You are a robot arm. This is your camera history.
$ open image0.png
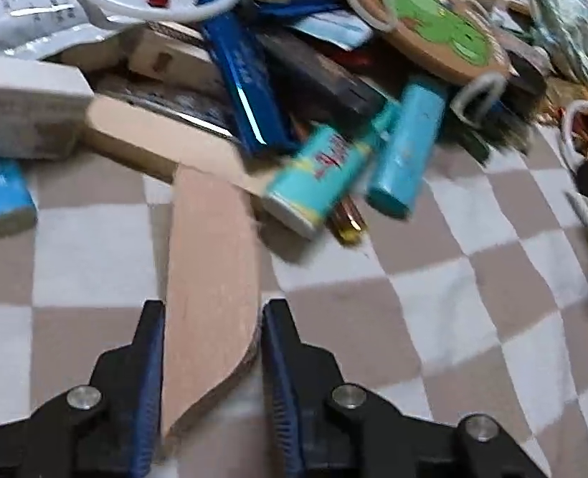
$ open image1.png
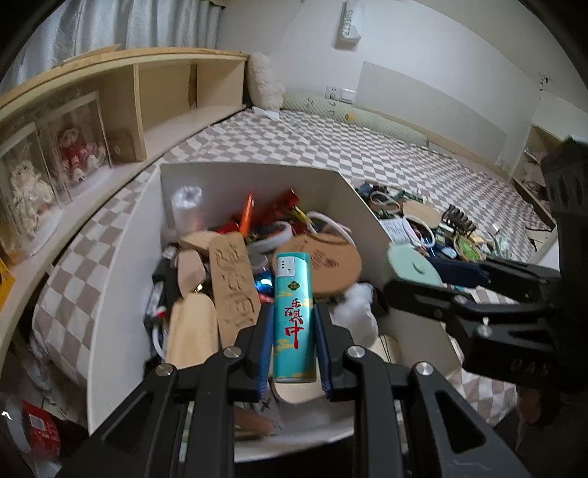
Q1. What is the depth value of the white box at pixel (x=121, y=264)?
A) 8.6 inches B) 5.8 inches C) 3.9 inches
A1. B

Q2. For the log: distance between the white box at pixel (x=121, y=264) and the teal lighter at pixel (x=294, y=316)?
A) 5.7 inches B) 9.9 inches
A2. A

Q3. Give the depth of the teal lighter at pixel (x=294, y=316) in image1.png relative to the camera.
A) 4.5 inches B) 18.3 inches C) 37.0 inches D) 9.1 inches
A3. A

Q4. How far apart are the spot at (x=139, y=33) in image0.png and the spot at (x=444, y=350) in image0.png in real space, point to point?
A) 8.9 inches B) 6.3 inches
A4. B

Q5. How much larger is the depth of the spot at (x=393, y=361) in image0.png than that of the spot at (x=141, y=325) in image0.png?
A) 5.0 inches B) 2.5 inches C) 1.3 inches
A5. C

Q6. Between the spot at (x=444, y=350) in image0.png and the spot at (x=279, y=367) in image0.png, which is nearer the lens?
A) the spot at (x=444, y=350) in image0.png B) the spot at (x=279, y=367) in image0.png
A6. B

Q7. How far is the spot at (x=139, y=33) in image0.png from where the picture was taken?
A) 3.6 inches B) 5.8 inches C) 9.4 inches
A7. B

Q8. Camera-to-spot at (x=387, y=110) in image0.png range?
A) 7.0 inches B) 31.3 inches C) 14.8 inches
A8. A

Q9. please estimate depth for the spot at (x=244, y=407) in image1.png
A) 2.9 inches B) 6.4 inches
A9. B

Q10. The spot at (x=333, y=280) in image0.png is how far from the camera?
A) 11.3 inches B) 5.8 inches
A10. B

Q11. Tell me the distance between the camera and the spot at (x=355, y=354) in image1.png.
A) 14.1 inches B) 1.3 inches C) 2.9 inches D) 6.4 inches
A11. C

